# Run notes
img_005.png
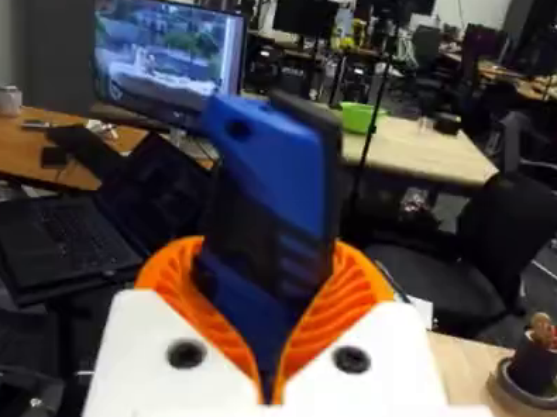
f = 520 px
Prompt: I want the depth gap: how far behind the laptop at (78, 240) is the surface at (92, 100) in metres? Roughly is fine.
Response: By about 1.8 m.

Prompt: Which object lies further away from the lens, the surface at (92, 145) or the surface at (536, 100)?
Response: The surface at (536, 100) is deeper.

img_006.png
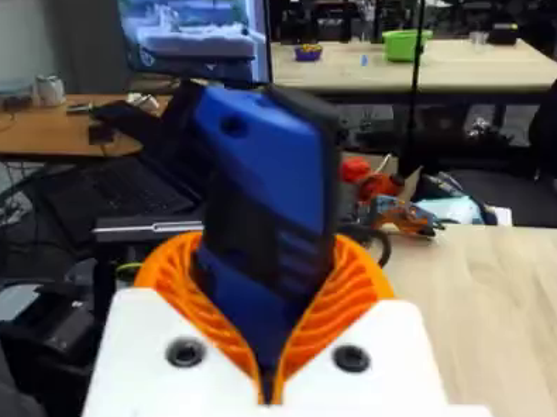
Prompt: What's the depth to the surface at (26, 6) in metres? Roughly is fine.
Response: Somewhere near 2.6 m.

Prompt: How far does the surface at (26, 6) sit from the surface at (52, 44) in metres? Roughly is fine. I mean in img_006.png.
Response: Estimated: 0.3 m.

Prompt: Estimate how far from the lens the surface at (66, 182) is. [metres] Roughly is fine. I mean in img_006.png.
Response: 1.0 m or so.

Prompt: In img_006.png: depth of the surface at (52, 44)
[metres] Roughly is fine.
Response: It's 2.8 m away.

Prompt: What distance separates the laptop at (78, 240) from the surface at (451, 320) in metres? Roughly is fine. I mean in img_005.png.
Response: Straight line: 1.3 m.

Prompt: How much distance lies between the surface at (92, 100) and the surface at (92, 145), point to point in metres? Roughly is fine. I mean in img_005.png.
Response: Close to 1.3 m.

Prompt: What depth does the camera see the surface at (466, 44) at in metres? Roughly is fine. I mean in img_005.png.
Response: It's 5.8 m away.

